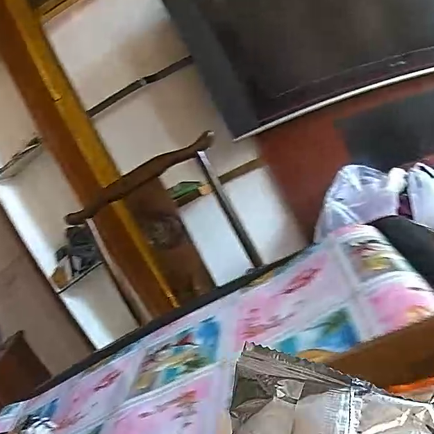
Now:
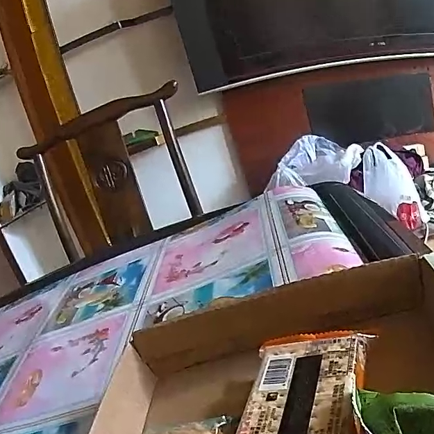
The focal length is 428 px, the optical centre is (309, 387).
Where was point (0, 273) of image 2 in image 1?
[66, 337]
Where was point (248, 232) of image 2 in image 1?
[320, 280]
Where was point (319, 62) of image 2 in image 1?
[345, 91]
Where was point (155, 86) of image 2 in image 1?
[191, 138]
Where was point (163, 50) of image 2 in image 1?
[191, 101]
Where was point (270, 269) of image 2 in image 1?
[350, 317]
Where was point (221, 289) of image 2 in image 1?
[305, 342]
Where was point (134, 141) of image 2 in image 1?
[179, 194]
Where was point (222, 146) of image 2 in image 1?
[267, 188]
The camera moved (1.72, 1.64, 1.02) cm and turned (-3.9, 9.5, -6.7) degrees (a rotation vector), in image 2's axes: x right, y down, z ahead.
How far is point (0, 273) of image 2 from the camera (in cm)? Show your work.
Match in image 1: (66, 337)
Lens distortion: too large to triangulate
Estimated depth ~ 140.0 cm
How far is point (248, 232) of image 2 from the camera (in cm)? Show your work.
Match in image 1: (320, 280)
Lens distortion: too large to triangulate
Estimated depth ~ 44.5 cm
